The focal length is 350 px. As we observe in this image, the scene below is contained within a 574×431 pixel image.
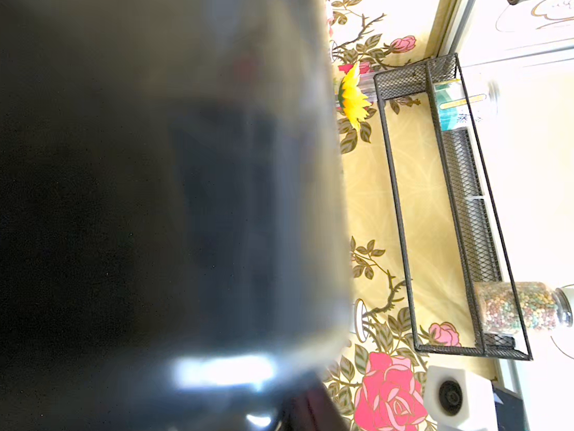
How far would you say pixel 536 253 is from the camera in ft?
2.211

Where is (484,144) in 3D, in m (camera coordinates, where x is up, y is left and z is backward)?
(0.129, -0.355, -0.719)

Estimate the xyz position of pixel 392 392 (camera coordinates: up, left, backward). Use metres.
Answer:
(-0.267, -0.161, -0.658)

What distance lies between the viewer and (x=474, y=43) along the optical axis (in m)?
0.688

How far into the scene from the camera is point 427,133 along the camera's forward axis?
733 mm

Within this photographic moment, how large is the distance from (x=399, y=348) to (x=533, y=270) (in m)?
0.245

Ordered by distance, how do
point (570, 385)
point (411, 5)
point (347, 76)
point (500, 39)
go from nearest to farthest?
point (347, 76)
point (411, 5)
point (570, 385)
point (500, 39)

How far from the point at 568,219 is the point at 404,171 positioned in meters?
0.249

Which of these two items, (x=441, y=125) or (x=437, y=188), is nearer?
(x=441, y=125)

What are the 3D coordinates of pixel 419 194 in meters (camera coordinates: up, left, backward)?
(0.043, -0.238, -0.713)

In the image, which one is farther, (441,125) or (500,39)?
(500,39)

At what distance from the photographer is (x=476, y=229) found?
65.5 cm

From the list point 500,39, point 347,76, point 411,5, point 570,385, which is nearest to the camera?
point 347,76

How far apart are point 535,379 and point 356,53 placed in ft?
1.864

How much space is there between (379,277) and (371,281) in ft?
0.049

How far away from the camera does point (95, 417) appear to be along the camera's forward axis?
68mm

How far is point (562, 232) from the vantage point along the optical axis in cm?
67.5

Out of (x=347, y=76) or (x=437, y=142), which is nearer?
(x=347, y=76)

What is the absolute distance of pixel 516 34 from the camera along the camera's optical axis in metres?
0.676

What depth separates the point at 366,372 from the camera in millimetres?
669

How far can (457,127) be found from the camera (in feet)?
2.095

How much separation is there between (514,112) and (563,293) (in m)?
0.332

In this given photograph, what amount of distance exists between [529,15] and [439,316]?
495 mm
